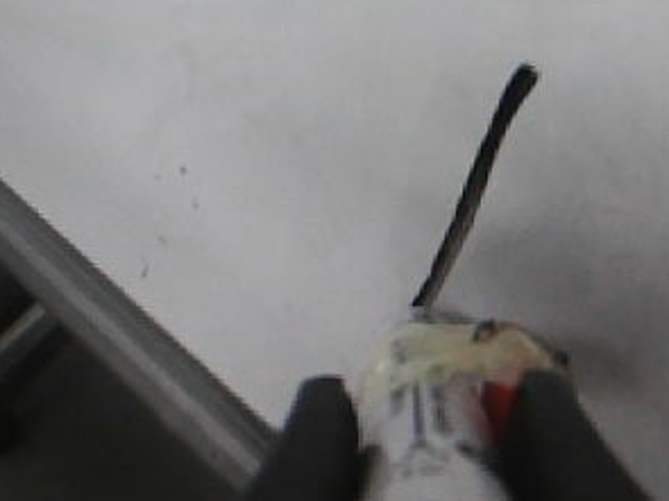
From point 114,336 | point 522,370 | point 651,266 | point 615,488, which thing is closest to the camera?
point 615,488

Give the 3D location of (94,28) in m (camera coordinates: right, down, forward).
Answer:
(-0.051, -0.047, 0.238)

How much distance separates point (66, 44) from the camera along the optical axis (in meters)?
0.240

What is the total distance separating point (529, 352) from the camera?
126 millimetres

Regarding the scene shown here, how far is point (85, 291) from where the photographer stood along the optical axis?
0.826 ft

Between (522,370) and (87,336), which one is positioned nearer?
(522,370)

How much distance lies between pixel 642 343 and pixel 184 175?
9.6 cm

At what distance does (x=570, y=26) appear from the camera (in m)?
0.201

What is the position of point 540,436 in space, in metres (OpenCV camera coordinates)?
(0.018, 0.016, 0.097)

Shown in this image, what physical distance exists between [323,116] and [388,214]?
24mm

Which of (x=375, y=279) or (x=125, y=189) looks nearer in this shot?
(x=375, y=279)

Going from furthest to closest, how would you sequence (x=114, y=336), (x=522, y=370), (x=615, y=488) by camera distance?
(x=114, y=336) → (x=522, y=370) → (x=615, y=488)

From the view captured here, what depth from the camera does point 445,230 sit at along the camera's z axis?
208mm

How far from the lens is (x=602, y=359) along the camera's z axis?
0.199 m

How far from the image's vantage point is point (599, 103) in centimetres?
20.0

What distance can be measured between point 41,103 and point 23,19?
0.018 metres

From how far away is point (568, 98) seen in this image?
0.661 feet

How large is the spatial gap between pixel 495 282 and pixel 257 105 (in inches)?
2.33

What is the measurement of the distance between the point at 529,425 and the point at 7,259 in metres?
0.194

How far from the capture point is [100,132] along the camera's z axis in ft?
0.775

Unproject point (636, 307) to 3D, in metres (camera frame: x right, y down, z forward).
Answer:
(0.054, 0.010, 0.198)

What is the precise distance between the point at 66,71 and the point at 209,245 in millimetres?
51

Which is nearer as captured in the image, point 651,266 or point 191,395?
point 651,266
